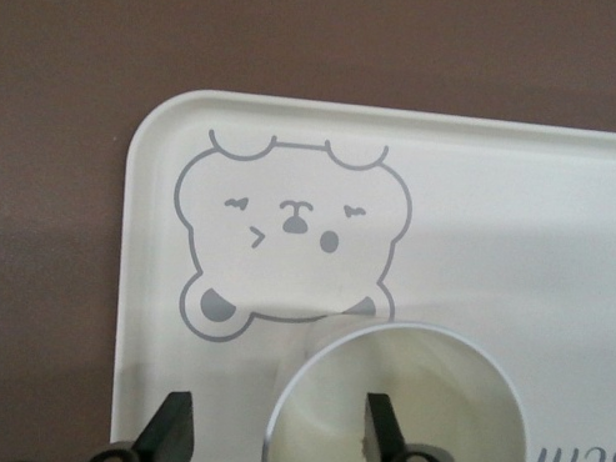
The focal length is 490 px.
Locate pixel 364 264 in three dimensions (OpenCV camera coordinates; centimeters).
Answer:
(2.5, 1.5, 21.5)

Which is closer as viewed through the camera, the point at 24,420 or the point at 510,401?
the point at 510,401

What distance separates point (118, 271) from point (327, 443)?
113mm

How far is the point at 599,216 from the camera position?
23.0 centimetres

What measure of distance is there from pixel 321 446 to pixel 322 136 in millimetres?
130

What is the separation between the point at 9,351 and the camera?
0.198 metres

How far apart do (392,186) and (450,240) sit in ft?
0.119

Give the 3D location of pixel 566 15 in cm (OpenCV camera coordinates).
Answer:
(12.3, -10.3, 23.3)

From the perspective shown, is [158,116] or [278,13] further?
[278,13]

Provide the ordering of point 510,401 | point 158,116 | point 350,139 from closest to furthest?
point 510,401
point 158,116
point 350,139

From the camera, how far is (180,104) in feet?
0.647

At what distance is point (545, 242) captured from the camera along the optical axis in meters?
0.226

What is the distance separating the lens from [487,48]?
228mm

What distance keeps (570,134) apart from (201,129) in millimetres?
165

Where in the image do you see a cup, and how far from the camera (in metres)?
(454,401), 0.186 metres

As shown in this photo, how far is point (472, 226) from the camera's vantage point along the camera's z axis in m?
0.222

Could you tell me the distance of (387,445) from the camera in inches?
4.87

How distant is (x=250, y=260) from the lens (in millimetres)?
209
